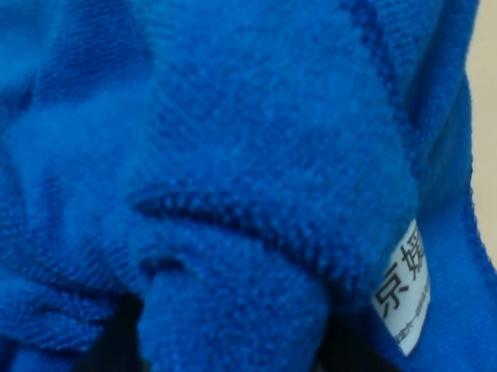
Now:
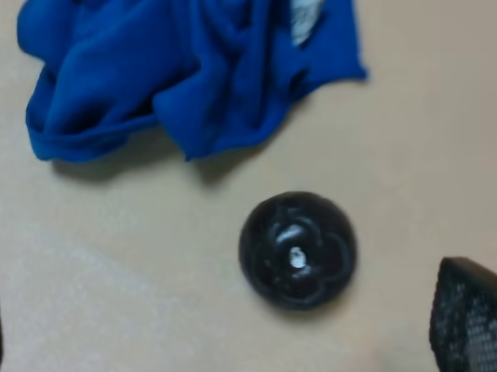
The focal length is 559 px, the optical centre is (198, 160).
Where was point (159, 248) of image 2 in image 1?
out of view
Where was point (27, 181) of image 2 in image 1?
out of view
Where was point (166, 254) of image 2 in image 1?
out of view
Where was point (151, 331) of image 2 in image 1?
out of view
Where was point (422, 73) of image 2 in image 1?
out of view
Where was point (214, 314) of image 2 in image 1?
out of view
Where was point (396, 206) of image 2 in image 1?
out of view
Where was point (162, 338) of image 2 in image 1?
out of view
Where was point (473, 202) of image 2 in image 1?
out of view
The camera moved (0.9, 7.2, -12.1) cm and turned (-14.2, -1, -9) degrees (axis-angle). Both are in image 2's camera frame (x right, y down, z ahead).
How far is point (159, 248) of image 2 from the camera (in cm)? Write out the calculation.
Same point in image 1: out of view, so can't triangulate
Estimated depth ≈ 30.3 cm
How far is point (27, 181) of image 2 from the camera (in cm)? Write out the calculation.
Same point in image 1: out of view, so can't triangulate
Estimated depth ≈ 31.0 cm
